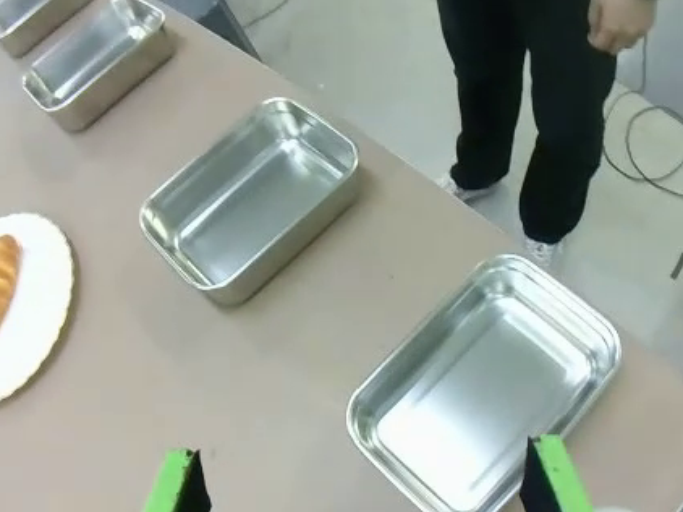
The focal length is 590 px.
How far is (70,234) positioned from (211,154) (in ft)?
0.63

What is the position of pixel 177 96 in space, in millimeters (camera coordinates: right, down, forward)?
(-191, -189, 651)

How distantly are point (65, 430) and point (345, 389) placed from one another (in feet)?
0.87

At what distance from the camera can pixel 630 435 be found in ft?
1.31

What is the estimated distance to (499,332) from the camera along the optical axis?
454 mm

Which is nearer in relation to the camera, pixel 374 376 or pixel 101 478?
pixel 374 376

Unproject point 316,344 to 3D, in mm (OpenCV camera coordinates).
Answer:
(-21, 73, 479)

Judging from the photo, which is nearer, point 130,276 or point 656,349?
point 130,276

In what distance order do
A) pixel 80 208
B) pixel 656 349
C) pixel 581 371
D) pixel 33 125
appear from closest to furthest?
pixel 581 371 < pixel 80 208 < pixel 33 125 < pixel 656 349

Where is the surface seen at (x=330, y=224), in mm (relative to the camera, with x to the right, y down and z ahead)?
(-10, -29, 530)

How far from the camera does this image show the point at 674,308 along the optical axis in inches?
51.83

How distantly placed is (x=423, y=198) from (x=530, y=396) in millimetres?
201

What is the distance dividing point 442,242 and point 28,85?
55.0 cm

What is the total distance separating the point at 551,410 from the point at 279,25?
1.92 metres

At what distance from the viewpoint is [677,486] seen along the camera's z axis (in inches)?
14.72

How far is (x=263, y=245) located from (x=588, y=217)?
1.20 meters

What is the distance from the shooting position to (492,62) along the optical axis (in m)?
1.10

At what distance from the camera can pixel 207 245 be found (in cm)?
54.4

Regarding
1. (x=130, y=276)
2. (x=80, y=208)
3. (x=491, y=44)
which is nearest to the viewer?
(x=130, y=276)

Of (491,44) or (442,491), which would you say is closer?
(442,491)

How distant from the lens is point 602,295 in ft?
4.49

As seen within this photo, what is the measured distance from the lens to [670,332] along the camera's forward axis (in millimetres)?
1289

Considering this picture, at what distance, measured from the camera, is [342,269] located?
507mm
